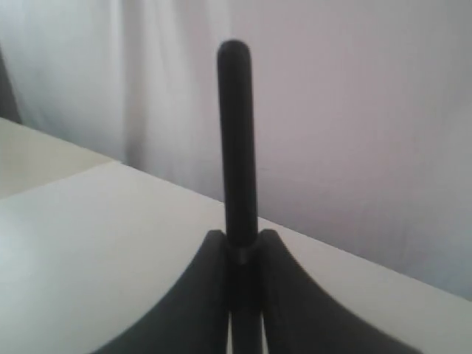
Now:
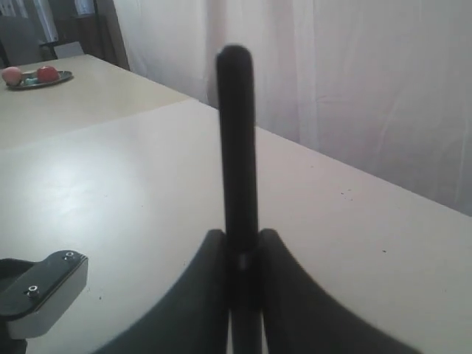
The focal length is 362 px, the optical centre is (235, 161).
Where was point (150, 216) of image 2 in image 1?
[105, 301]
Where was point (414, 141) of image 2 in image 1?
[332, 202]
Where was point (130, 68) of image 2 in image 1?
[23, 121]
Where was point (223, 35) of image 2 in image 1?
[145, 100]
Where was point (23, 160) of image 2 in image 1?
out of view
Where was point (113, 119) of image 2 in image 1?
[27, 187]
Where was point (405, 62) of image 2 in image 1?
[322, 139]
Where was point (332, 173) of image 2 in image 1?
hidden
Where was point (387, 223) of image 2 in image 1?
[329, 281]
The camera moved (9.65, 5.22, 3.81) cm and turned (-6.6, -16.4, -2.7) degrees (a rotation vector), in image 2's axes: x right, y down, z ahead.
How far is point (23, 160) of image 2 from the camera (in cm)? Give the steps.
Match in image 1: out of view, so can't triangulate
Depth ≈ 82.8 cm
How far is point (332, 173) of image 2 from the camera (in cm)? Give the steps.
Match in image 1: hidden, so can't triangulate
Depth ≈ 63.1 cm
